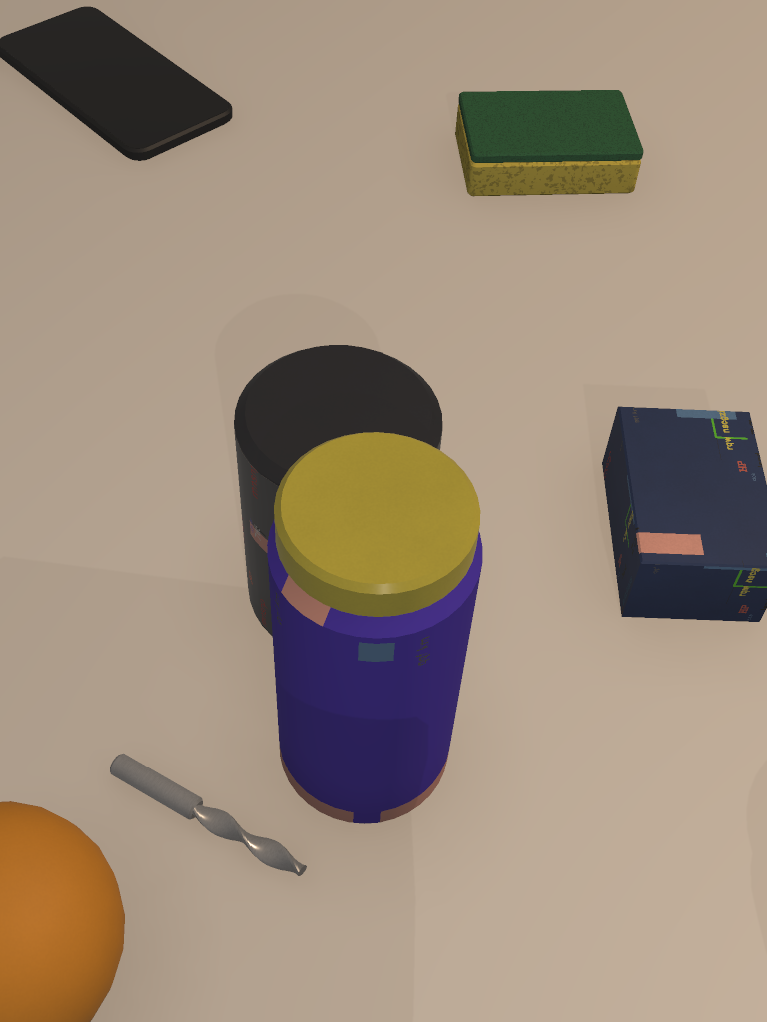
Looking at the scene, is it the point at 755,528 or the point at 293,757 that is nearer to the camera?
the point at 293,757

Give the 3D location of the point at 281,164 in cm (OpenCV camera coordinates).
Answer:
(-5.9, -20.2, 68.8)

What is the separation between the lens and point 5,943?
33.5 centimetres

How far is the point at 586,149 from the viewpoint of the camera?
66.0cm

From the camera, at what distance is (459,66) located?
76.1 cm

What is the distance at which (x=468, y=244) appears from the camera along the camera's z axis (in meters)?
0.649

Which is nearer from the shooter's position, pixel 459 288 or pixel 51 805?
pixel 51 805

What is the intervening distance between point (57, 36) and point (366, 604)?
22.51 inches

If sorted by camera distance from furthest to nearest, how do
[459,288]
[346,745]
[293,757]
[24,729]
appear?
[459,288] > [24,729] > [293,757] > [346,745]

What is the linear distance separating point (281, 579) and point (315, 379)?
107mm

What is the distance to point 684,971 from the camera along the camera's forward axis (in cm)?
40.8

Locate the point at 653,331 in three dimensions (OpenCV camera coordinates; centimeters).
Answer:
(13.9, -9.2, 61.0)

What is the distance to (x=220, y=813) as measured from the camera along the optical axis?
1.412 ft

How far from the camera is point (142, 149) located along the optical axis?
679 mm

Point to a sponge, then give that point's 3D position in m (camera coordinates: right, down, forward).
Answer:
(547, 142), at (0.092, -0.206, 0.662)

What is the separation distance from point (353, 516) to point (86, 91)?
19.13 inches

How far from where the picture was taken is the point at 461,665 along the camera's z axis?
381 mm

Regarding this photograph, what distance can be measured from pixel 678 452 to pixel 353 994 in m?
0.255
